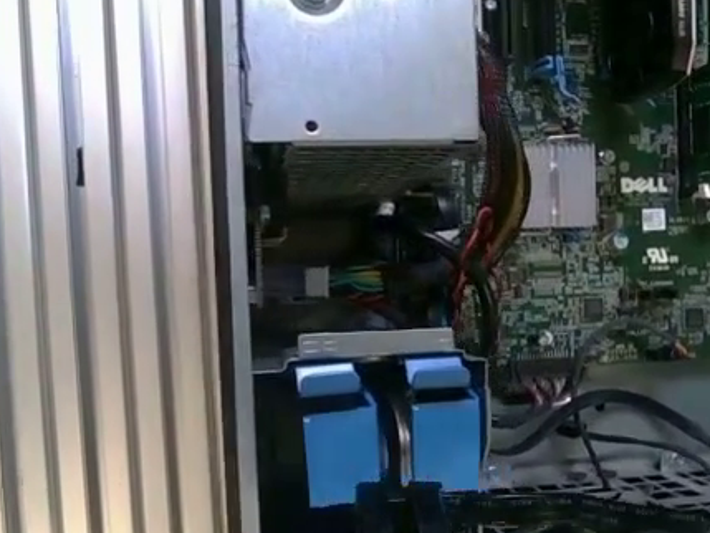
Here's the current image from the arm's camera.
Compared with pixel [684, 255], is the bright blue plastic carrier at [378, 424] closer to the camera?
Yep.

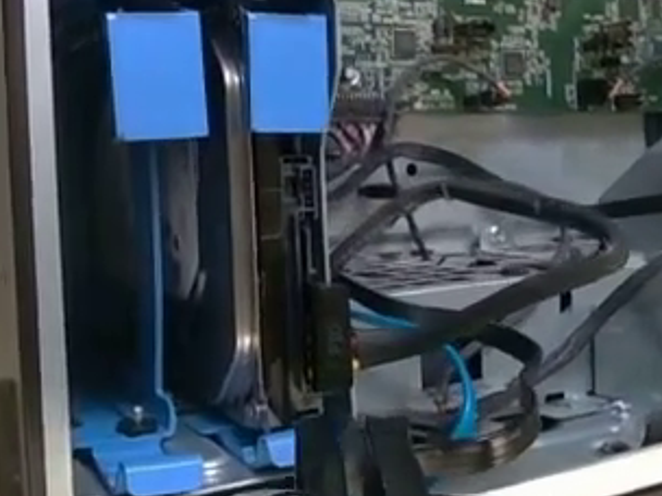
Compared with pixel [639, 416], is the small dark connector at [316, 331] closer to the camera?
Yep.

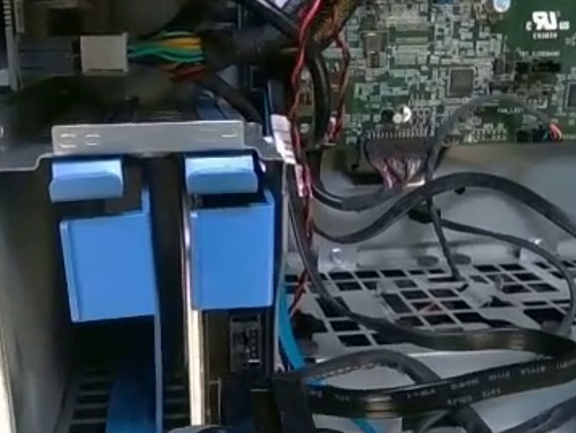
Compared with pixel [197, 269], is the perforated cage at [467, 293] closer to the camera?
Nope.

